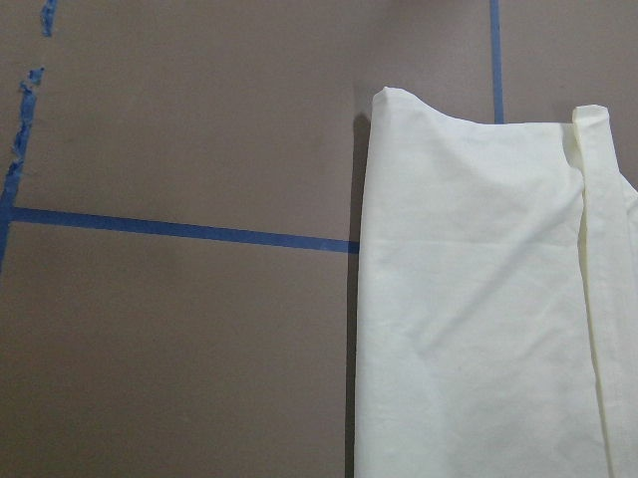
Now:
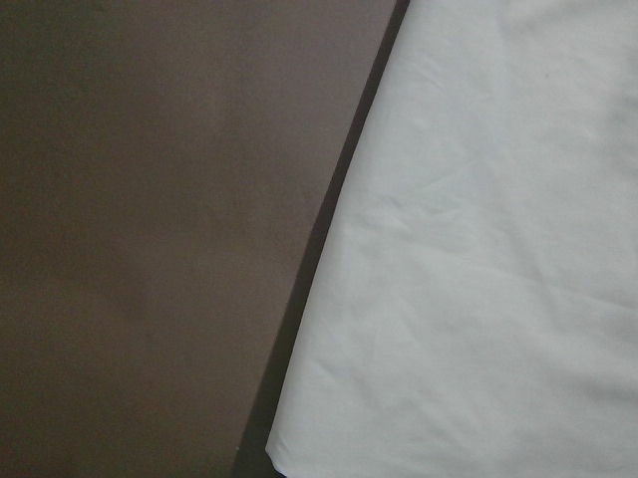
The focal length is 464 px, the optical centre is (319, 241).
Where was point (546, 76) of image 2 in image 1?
[459, 369]
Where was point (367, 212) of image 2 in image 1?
out of view
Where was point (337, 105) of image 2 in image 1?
[333, 454]
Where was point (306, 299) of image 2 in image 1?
out of view
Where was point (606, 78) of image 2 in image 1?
[497, 350]
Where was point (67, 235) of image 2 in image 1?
out of view
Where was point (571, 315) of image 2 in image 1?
out of view
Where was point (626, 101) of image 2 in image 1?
[517, 358]
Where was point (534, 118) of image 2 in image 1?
[463, 401]
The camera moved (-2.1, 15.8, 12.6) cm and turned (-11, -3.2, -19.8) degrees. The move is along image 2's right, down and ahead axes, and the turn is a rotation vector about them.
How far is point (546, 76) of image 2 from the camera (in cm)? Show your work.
Match in image 1: (459, 369)
Lens distortion: small
Corrected for the turn = (459, 369) rotated by (11, 3.2, 19.8) degrees = (445, 322)
Disparity in y = 322 − 76 = 246 px
Pixels from centre = 322 − 241 = 81 px
Depth = (focal length × move down − pixels from centre × move ahead) ÷ disparity = (464 × 15.8 − 81 × 12.6) ÷ 246 = (7331.2 − 1020.6) ÷ 246 = 6310.6 ÷ 246 = 25.7 cm
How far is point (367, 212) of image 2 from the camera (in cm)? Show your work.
Match in image 1: out of view, so can't triangulate
Depth ≈ 24.2 cm
